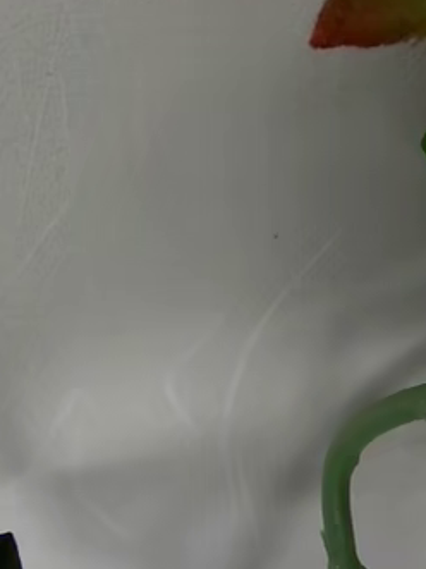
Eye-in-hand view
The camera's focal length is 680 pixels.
camera to the point at (325, 26) longer than camera to the point at (21, 427)? Return a boolean. -> false
what depth is the point at (213, 148) at
I need it in inches. Just the number. -> 3.6
Estimate how far from the lens the point at (158, 76) is. I need it in inches. Just the number. -> 3.4
Depth of the point at (277, 212) from the viewer? I need it in inches. Just the number. -> 3.8
